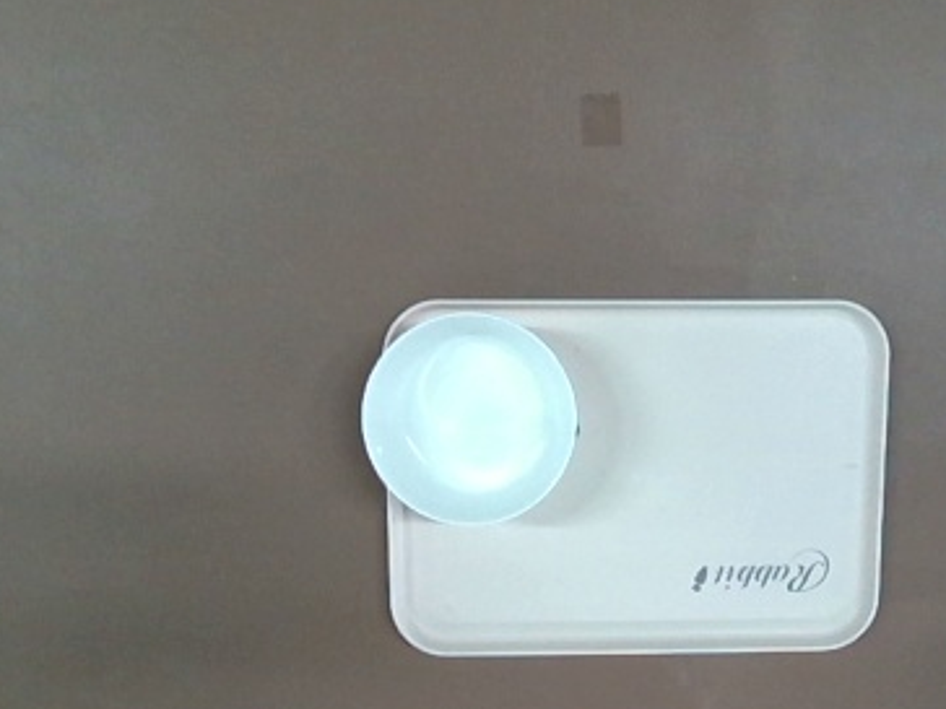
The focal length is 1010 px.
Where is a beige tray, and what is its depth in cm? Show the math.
Location: (721, 484)
Opposite edges: (638, 302), (638, 653)
Apparent size = 653 - 302 = 351 px
Real size ~ 22.0 cm
Depth = focal length * real size / apparent size = 1010 * 22.0 / 351 = 63.3 cm
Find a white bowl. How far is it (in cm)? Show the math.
Location: (471, 414)
Opposite edges: (362, 419), (575, 419)
Apparent size = 575 - 362 = 213 px
Real size ~ 12.0 cm
Depth = focal length * real size / apparent size = 1010 * 12.0 / 213 = 56.9 cm
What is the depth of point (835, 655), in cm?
65.0
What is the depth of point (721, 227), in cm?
60.4
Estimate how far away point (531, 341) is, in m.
0.565
